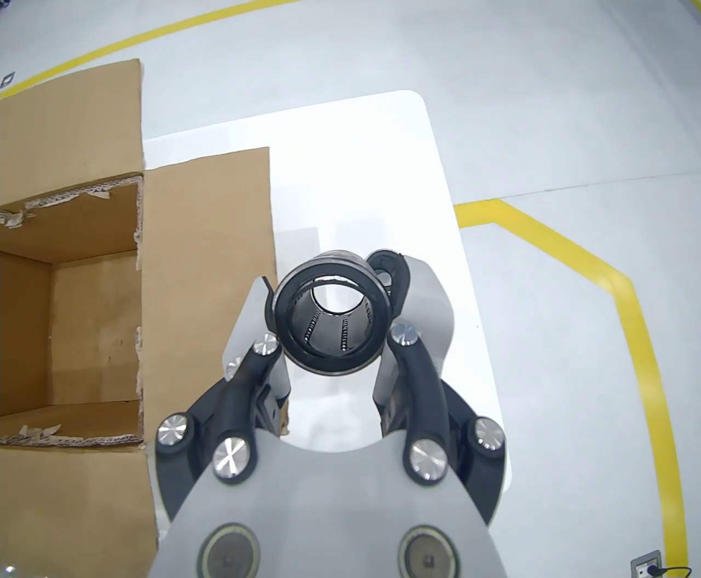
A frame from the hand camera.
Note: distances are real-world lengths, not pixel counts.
The distance of the point at x=493, y=416 from the point at x=281, y=393 is about 0.342 meters.
The estimated depth of the point at x=517, y=110 from the camera is 1.075 meters.
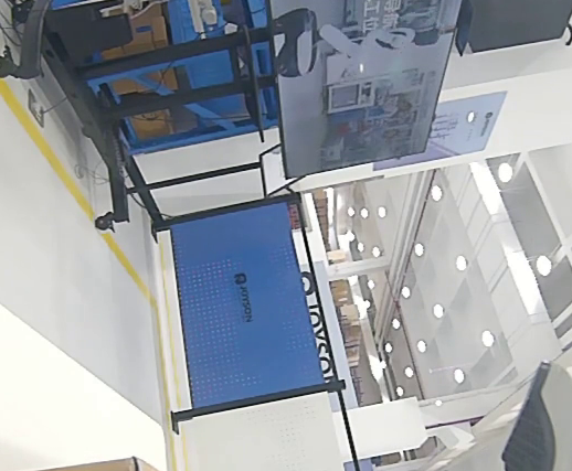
The distance of the point at x=274, y=350 from the point at x=282, y=387 is about 0.258 meters.
The estimated depth of the point at x=125, y=351 from the camera is 2.702 meters.
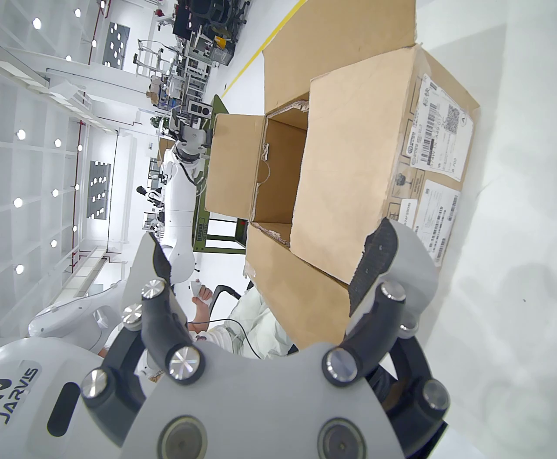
The distance of the point at x=71, y=129 from the point at x=401, y=257 is about 8.524 meters.
The estimated depth of the point at x=48, y=221 from the camera is 5.073 meters.
